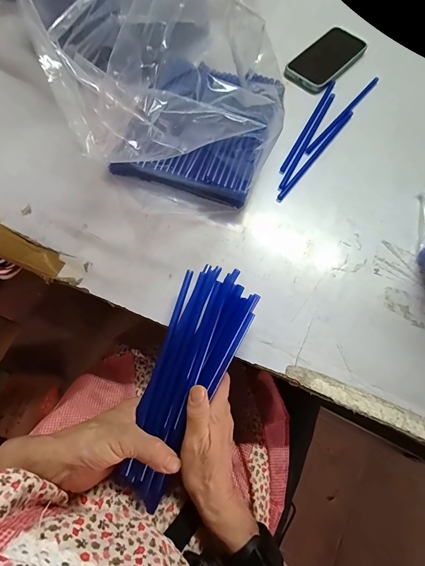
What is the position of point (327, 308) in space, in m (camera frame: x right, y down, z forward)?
(0.147, 0.033, 0.397)

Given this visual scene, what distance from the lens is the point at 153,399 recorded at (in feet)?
1.009

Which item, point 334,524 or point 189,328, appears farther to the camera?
point 334,524

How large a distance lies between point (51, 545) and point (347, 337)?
0.343m

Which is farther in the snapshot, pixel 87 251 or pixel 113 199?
pixel 113 199

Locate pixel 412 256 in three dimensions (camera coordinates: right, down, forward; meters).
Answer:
(0.276, -0.036, 0.428)

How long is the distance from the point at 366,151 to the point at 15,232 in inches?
21.10

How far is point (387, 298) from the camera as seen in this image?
404 mm

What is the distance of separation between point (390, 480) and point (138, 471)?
3.505ft

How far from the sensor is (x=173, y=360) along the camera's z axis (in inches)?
12.62

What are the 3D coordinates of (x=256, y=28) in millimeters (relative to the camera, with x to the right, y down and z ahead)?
(52, -304, 370)

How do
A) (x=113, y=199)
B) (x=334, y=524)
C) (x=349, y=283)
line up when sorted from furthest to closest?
1. (x=334, y=524)
2. (x=113, y=199)
3. (x=349, y=283)

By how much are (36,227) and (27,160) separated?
0.426 feet

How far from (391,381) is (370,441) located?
89.0 centimetres

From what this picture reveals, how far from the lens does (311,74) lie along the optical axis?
539 mm

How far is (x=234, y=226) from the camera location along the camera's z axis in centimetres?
43.4

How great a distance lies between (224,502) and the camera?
288mm

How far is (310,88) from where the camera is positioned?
21.02 inches

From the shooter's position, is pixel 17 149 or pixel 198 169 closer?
pixel 198 169

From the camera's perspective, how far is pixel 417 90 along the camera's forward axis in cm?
54.4

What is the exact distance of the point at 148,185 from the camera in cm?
45.3

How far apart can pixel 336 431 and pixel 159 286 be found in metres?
0.953

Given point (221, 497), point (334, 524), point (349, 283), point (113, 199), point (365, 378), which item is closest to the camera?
point (221, 497)
